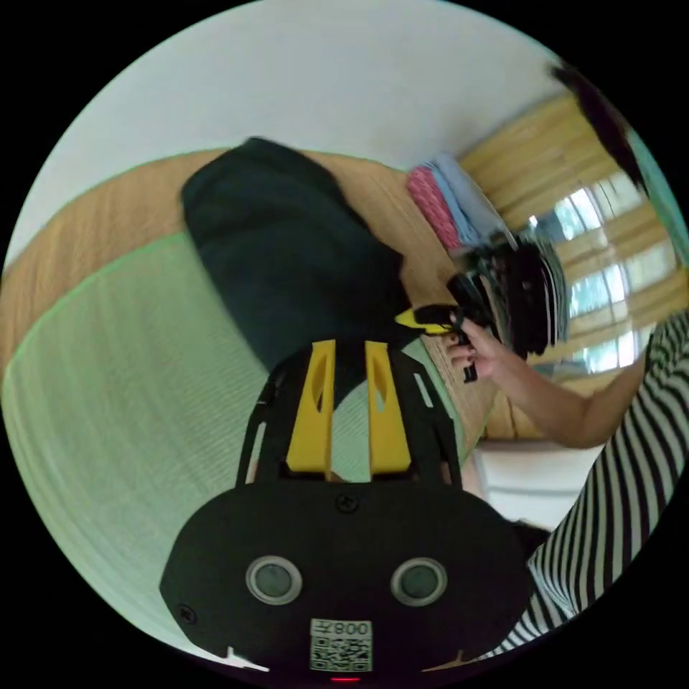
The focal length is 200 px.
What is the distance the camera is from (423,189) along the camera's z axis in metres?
0.647

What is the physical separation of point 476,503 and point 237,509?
71mm

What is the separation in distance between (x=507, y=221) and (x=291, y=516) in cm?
140.1

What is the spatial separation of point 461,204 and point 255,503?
0.969 m

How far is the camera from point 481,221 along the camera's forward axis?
598 millimetres

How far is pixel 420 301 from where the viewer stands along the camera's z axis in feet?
1.622

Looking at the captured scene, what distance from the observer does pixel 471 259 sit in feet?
2.463

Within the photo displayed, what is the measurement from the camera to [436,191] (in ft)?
2.054

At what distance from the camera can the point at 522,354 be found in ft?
2.284

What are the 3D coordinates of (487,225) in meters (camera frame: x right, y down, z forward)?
(0.557, -0.506, 0.601)

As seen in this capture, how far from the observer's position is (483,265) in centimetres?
70.1

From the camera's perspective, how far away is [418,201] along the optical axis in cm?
69.1

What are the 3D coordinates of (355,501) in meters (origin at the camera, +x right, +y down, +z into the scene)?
(0.002, 0.042, 0.048)

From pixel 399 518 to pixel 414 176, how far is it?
1.029m

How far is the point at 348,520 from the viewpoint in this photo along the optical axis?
43 mm

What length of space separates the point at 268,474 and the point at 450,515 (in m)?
0.058

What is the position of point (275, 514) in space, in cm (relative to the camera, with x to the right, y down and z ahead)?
(-2.0, 4.5, 4.3)

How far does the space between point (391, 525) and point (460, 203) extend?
3.138 feet
